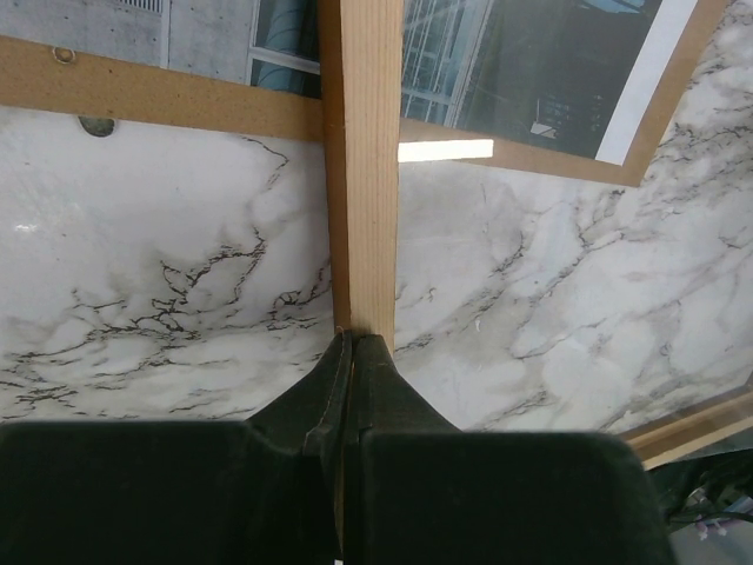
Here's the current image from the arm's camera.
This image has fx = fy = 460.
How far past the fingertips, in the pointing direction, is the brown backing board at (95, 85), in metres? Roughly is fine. About 0.02 m.
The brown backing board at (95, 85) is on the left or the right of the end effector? Left.
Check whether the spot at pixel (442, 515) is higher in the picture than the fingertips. No.
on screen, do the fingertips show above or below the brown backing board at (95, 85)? Below.
